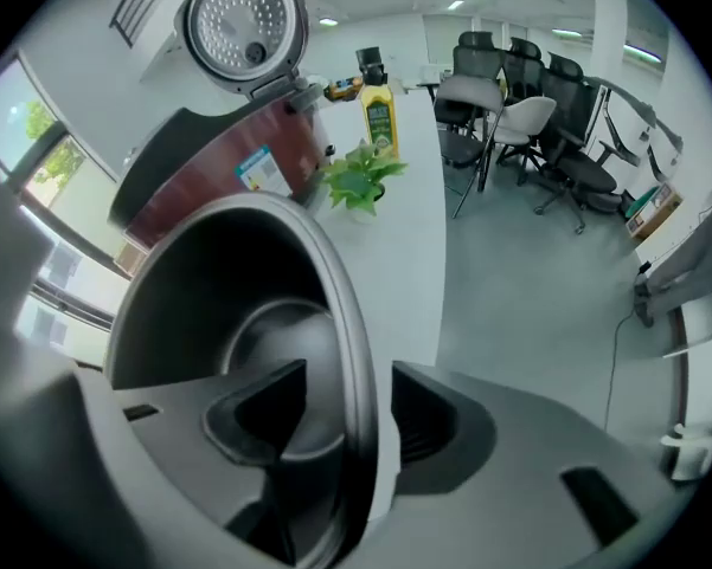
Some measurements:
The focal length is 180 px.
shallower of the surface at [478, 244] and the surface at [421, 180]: the surface at [421, 180]
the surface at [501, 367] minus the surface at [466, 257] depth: -253mm
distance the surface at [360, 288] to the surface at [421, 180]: 219mm
